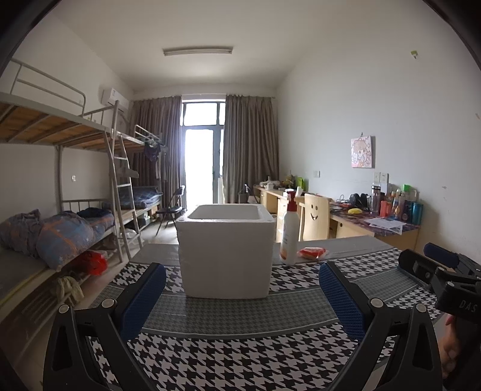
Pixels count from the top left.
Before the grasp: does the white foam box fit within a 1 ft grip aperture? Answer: yep
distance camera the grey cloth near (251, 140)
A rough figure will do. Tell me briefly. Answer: 12 ft from the camera.
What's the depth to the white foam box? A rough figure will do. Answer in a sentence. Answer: The white foam box sits about 1 ft away.
